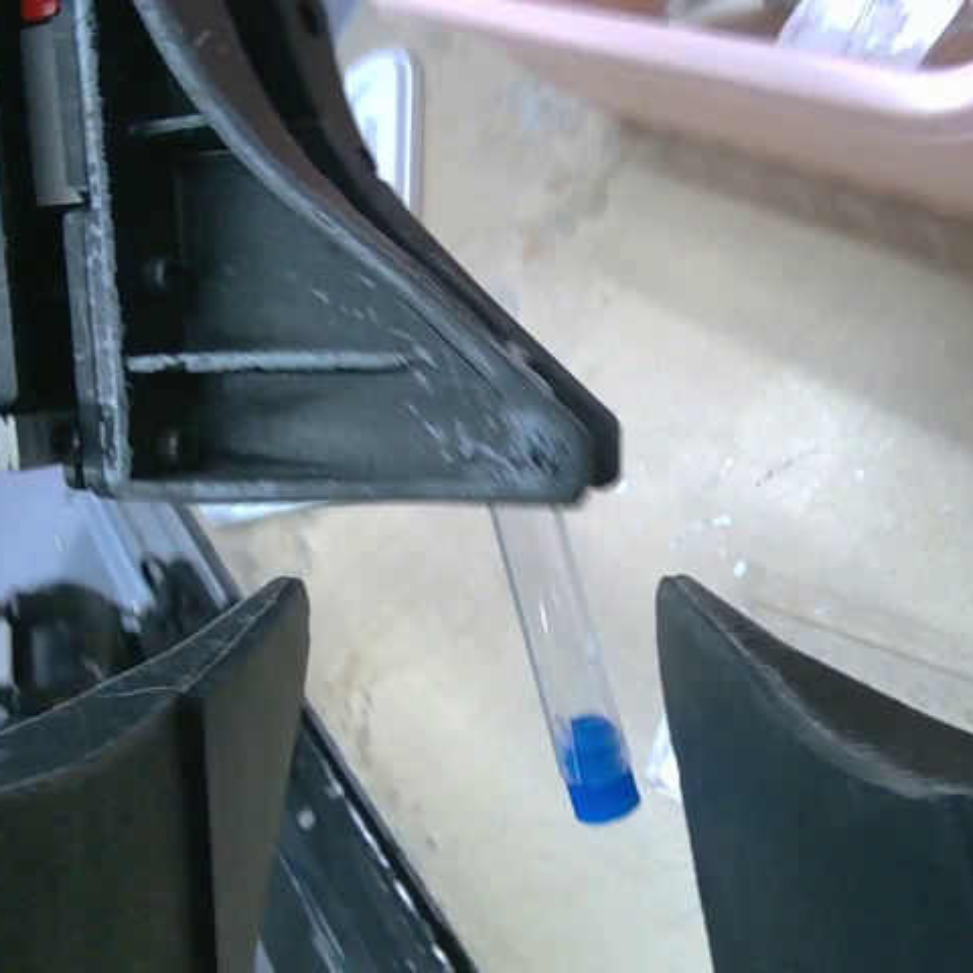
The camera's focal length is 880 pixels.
In this image, the pink bin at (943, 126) sits on the gripper's right.
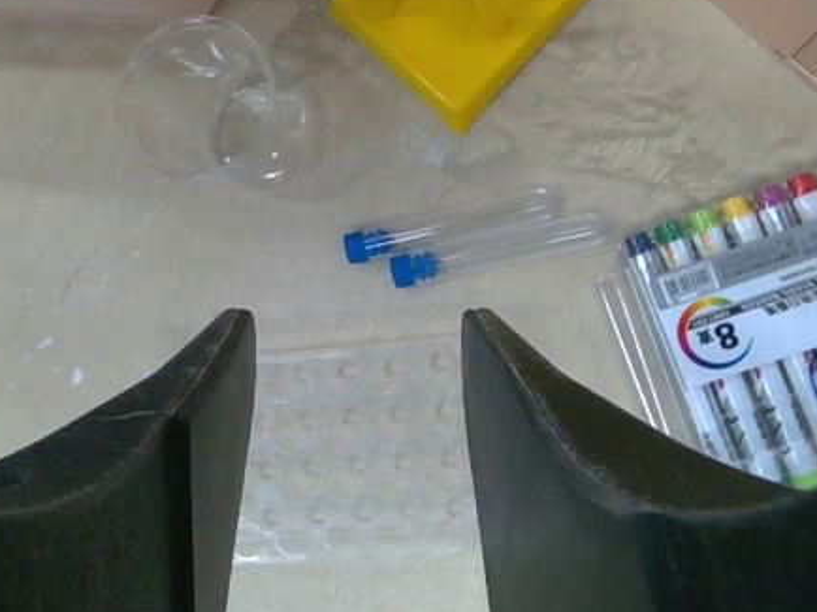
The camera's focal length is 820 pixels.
In this image, the marker pack sits on the gripper's right.
